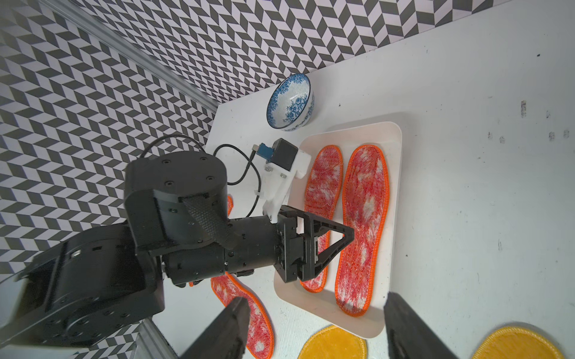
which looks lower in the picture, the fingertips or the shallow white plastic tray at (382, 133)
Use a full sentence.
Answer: In the picture, the fingertips appear lower than the shallow white plastic tray at (382, 133).
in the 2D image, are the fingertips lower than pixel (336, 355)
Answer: No.
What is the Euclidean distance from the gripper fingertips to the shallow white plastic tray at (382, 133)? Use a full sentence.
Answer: The straight-line distance between the gripper tips and the shallow white plastic tray at (382, 133) is 0.283 meters.
